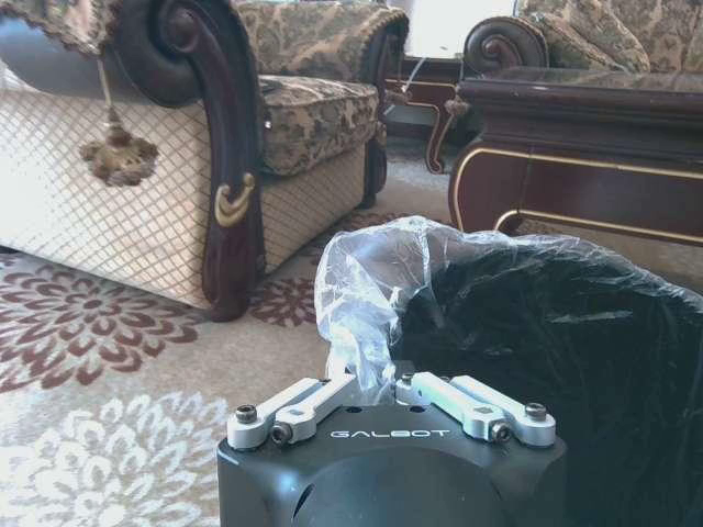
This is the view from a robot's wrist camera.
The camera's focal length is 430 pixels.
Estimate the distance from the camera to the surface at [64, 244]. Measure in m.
I'd estimate 0.945 metres.
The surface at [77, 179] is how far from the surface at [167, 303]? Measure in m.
roughly 0.316 metres
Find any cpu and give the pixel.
I don't see the cpu anywhere in the frame.
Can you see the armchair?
Yes.
